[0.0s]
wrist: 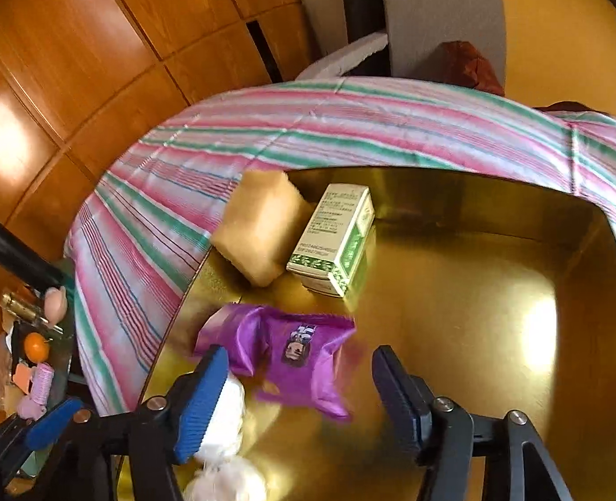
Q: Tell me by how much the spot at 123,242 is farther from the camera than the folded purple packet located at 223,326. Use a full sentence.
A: Seen from the camera, the spot at 123,242 lies further off than the folded purple packet located at 223,326 by about 0.18 meters.
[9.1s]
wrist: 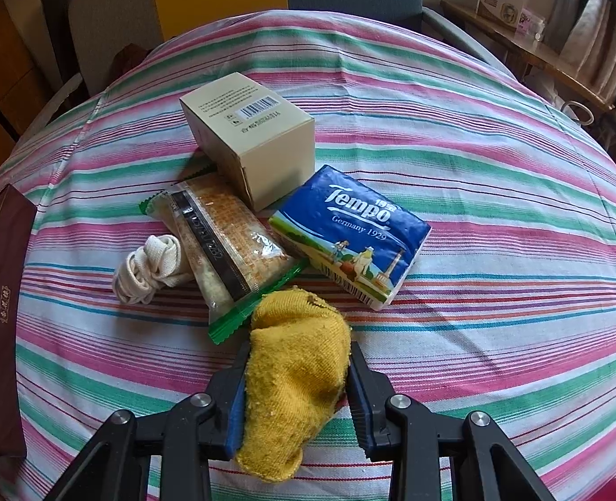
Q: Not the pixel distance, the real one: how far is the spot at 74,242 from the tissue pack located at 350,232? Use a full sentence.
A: The estimated distance from the tissue pack located at 350,232 to the spot at 74,242 is 0.22 meters.
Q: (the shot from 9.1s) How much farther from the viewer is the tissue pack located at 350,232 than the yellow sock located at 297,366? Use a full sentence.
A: The additional distance from the camera to the tissue pack located at 350,232, beyond the yellow sock located at 297,366, is 0.05 meters.
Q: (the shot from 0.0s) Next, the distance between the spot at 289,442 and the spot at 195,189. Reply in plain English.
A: Straight-line distance, the spot at 289,442 to the spot at 195,189: 0.32 meters.
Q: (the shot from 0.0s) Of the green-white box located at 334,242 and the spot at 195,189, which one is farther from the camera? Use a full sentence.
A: Of the spot at 195,189 and the green-white box located at 334,242, the one with the larger depth is the spot at 195,189.
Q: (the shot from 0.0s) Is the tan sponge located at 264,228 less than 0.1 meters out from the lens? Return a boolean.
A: False
